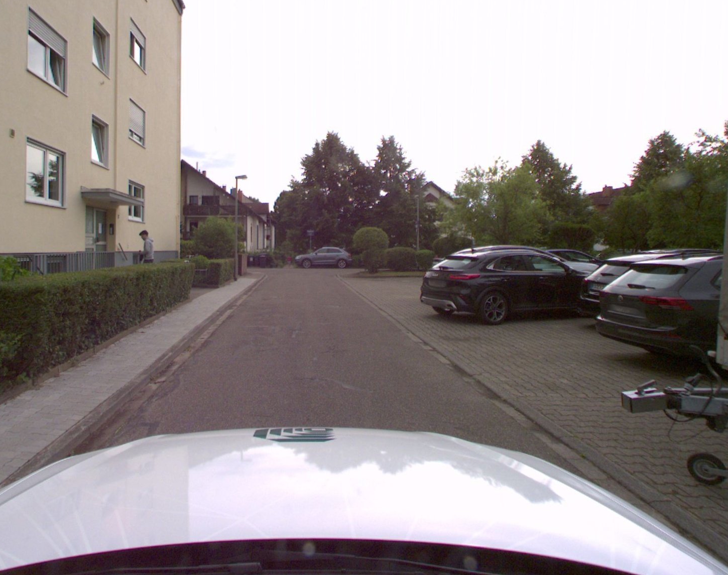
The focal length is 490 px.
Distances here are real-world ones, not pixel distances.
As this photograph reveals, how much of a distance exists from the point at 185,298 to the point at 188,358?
5.14m

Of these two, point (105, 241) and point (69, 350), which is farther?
point (105, 241)

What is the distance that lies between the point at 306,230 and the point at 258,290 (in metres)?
26.1

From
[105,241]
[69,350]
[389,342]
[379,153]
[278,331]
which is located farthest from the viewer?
[379,153]

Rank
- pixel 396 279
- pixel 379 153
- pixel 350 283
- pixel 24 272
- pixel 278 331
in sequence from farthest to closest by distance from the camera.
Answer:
pixel 379 153 > pixel 396 279 > pixel 350 283 > pixel 278 331 > pixel 24 272

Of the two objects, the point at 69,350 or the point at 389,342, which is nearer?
the point at 69,350

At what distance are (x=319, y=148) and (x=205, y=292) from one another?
2801cm

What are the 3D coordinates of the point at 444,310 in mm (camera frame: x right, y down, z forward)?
(1715, 481, 11713)

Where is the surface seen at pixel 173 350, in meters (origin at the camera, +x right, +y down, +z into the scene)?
(-2.77, 0.90, 6.76)

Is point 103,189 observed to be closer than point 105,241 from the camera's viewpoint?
Yes

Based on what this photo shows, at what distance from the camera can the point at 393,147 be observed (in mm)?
41979

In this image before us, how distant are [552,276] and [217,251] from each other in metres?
14.2

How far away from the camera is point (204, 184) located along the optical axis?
168 feet

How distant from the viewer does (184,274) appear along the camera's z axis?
11.0 metres

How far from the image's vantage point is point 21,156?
8.87 m

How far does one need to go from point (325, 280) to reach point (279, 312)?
454 inches

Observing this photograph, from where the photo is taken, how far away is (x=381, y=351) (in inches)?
294

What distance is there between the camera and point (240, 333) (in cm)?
842

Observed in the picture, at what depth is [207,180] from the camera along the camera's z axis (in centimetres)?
4970

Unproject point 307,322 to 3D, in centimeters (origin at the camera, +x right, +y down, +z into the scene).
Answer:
(-120, 68, 980)

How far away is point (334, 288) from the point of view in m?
18.4

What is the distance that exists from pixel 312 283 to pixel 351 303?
6707 millimetres

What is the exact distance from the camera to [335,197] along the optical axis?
40405 millimetres
